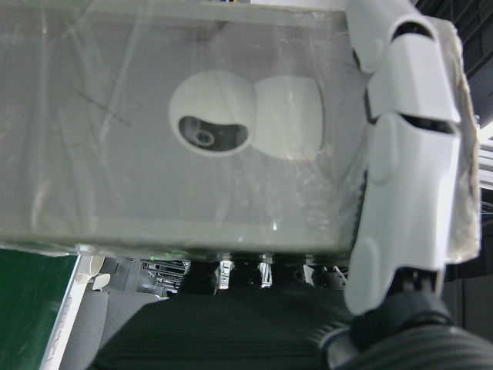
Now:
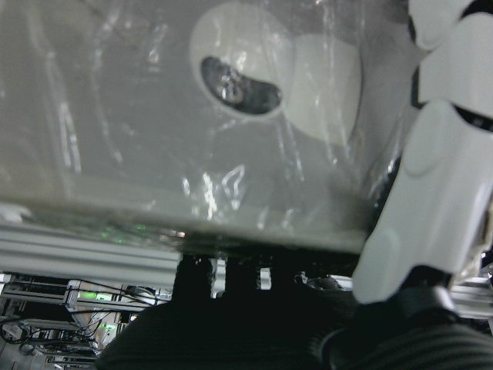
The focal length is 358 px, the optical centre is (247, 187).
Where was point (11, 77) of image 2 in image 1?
out of view
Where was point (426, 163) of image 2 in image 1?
moved
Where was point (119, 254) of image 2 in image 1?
hidden
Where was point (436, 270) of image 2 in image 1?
moved
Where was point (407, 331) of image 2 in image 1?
on the gripper
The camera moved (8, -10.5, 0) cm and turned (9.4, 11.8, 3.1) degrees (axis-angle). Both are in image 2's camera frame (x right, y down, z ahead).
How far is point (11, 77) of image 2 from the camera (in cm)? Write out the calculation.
Match in image 1: out of view, so can't triangulate
Depth by eye ≈ 13.1 cm
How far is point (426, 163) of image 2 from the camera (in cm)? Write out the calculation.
Match in image 1: it moved, so can't triangulate
Depth by eye ≈ 11.9 cm
